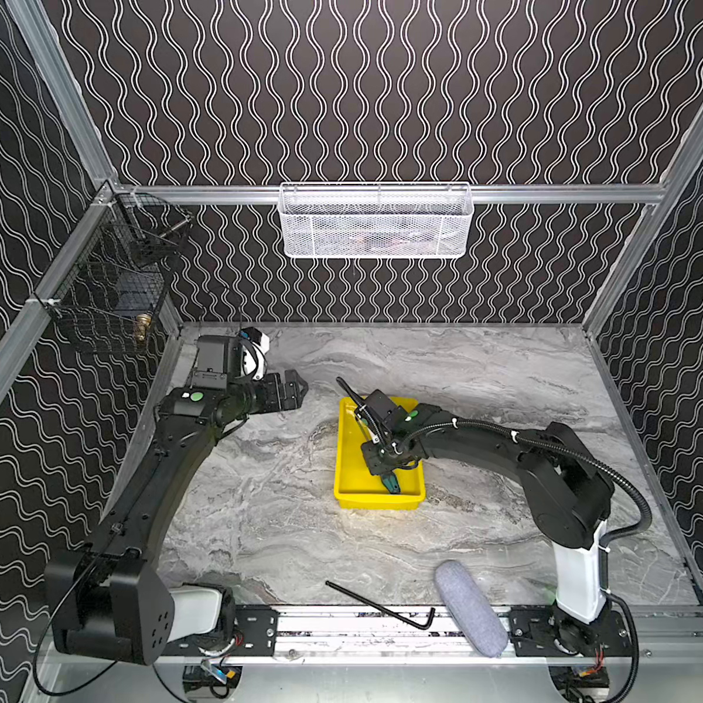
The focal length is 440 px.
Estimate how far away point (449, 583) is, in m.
0.783
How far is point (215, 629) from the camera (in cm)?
64.5
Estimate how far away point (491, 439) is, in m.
0.583
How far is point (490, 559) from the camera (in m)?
0.845
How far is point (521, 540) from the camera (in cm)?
86.3
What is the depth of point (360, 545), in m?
0.859
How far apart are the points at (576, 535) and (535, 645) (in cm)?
36.6
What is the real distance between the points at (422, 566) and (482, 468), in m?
0.341
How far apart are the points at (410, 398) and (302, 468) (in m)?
0.315
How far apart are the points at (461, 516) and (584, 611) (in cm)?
29.5
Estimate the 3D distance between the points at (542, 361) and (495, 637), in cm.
68.6
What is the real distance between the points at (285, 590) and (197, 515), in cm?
23.8
